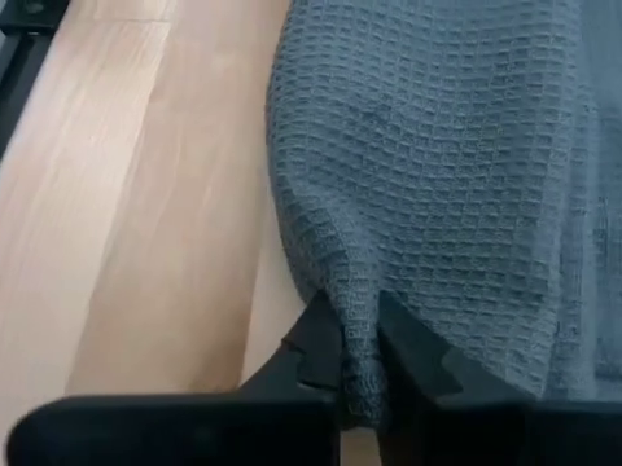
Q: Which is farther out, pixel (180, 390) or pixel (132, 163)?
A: Pixel (132, 163)
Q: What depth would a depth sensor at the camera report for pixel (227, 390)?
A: 11 centimetres
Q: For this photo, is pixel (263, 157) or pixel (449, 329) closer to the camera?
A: Pixel (449, 329)
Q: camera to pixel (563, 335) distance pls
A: 11 centimetres
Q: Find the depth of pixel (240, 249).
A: 13 centimetres
